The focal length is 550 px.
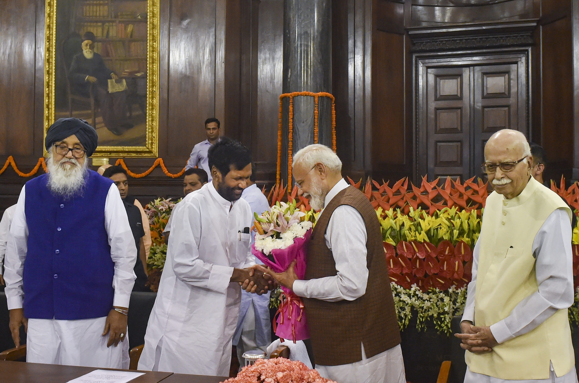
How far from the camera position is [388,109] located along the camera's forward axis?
7910 mm

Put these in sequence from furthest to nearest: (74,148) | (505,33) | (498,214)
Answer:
1. (505,33)
2. (74,148)
3. (498,214)

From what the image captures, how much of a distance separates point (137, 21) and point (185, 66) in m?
0.97

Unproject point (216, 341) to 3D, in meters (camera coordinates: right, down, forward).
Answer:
(-0.37, 0.76, 2.77)

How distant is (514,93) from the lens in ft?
26.1

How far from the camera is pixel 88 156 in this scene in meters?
2.83

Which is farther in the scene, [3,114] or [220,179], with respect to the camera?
[3,114]

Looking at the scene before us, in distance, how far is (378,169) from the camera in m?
7.69

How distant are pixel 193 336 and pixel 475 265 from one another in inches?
55.6

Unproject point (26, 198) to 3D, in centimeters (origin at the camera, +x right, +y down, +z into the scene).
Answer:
(-131, 3, 272)

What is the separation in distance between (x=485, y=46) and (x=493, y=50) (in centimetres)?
13

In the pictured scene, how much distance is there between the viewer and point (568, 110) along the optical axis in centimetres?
709

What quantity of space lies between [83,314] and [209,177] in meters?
5.10

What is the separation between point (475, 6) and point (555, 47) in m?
1.31

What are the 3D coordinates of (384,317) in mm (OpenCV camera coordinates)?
(422, 562, 2434)

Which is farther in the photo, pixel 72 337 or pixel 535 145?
pixel 535 145

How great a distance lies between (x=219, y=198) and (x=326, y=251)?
0.80 m

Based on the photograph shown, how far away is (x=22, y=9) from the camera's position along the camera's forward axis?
811 cm

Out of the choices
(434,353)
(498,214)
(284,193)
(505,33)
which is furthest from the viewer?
(505,33)

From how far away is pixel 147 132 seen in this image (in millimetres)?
7840

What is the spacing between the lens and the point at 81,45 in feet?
26.1

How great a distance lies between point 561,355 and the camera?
6.79 feet
